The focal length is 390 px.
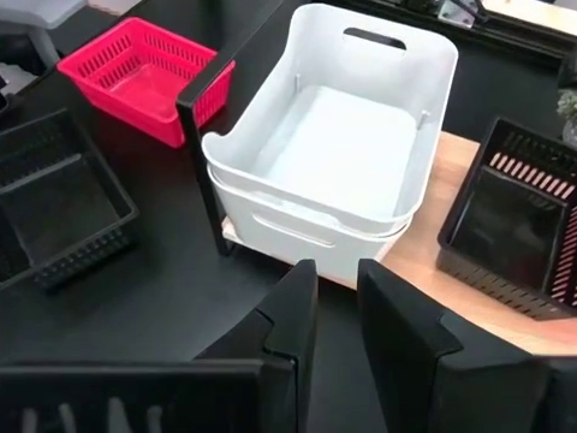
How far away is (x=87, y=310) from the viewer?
13.34 inches

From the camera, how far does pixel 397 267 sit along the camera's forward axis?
0.315m

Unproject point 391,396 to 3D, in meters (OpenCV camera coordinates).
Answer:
(0.021, 0.037, 0.079)

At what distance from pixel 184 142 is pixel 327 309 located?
0.786ft

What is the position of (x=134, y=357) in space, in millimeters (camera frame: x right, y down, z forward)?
(-123, 113, 321)

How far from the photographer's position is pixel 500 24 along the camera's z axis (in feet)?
1.847

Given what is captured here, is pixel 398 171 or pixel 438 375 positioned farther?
pixel 398 171

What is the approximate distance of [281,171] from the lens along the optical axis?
0.339 meters

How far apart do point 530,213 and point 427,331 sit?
0.349m

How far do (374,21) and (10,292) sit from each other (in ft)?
1.252

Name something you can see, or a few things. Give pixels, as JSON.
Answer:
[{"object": "shelf", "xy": [444, 211]}]

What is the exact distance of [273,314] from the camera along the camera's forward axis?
2.90 inches

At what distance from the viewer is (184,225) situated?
0.387m

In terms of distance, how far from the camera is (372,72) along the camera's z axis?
0.356 m

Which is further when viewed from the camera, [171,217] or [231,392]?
[171,217]

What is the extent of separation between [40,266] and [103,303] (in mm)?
63

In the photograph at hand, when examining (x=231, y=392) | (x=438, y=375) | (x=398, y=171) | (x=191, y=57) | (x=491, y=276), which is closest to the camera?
(x=231, y=392)

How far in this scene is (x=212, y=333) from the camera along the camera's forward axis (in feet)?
1.087
